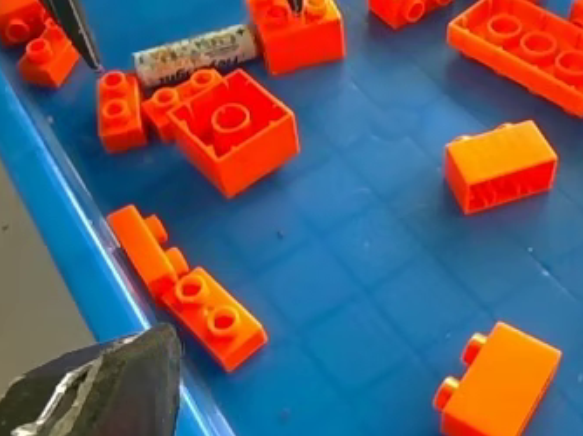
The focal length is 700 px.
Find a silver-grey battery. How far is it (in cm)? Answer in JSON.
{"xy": [166, 65], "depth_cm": 25.2}
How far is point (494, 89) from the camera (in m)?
0.248
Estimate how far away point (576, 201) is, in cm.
22.0
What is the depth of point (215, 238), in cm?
22.0
